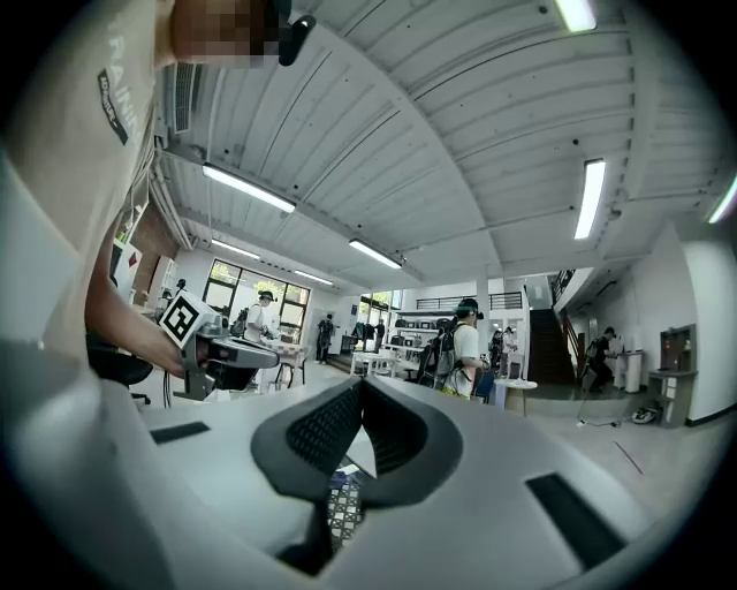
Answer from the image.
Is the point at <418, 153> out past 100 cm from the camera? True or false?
true

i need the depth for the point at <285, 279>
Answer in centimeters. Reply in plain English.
The point at <285, 279> is at a depth of 528.8 cm.

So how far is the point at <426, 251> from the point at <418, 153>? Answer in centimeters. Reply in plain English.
Going straight from the point at <426, 251> to the point at <418, 153> covers 206.4 cm.

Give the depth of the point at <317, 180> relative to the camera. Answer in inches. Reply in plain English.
The point at <317, 180> lies at roughly 75.9 in from the camera.

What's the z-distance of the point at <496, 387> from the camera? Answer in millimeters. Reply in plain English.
Seen from the camera, the point at <496, 387> lies at a depth of 1777 mm.

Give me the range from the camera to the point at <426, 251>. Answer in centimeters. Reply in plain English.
In this image, the depth of the point at <426, 251> is roughly 330.2 cm.

